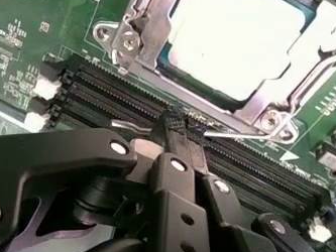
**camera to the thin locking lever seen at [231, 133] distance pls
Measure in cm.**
19.2 cm

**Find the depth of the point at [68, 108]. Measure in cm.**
19.7 cm

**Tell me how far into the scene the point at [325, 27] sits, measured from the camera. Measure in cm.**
15.2 cm

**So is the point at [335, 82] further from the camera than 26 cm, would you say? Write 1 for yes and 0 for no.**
0

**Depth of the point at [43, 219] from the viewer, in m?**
0.100 m

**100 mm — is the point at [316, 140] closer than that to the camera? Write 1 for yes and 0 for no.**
0

